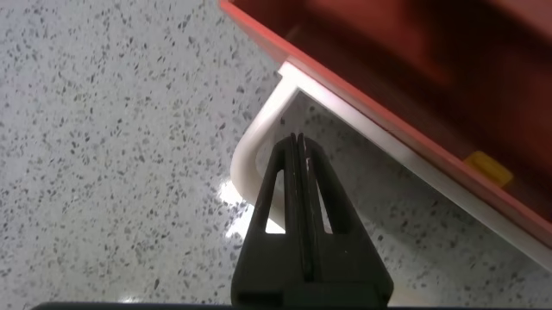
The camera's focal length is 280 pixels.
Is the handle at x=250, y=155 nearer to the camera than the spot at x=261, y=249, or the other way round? spot at x=261, y=249
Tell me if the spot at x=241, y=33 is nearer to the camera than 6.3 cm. no
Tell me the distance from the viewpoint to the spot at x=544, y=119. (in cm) 12.0
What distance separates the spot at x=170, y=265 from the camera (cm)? 17.3
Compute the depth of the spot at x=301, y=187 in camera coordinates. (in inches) 3.8
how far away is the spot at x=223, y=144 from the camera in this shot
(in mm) 156
